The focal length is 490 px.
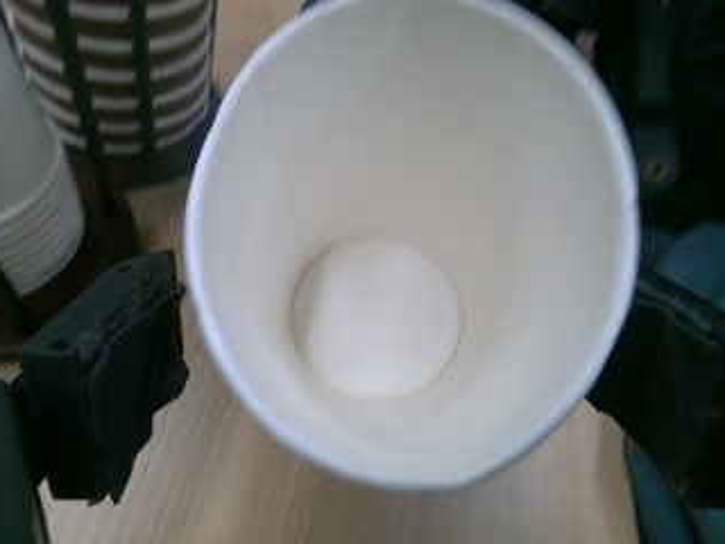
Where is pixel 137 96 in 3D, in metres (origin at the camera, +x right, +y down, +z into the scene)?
(-0.100, -0.077, 0.208)

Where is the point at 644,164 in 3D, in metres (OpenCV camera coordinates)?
(0.070, -0.027, 0.129)

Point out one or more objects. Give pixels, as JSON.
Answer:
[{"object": "cup", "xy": [386, 304]}]

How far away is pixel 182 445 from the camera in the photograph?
0.603 ft

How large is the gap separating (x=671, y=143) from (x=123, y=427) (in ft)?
0.459

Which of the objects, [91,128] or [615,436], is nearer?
[91,128]

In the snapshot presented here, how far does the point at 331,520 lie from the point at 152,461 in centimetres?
7.1

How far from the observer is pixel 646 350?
8.3 centimetres

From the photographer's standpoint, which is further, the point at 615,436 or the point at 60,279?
the point at 615,436

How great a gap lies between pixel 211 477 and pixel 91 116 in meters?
0.142

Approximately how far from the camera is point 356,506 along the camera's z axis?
19.0 centimetres

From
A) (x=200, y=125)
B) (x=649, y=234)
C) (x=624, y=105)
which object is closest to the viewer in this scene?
(x=624, y=105)

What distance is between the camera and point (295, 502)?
18.4 cm

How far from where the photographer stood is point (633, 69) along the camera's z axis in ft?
0.426

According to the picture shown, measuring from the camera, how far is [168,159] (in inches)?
9.62

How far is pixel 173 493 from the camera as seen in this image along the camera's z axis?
17.4cm

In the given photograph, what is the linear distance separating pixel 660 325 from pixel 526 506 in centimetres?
15.7

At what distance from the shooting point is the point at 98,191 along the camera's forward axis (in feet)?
0.675
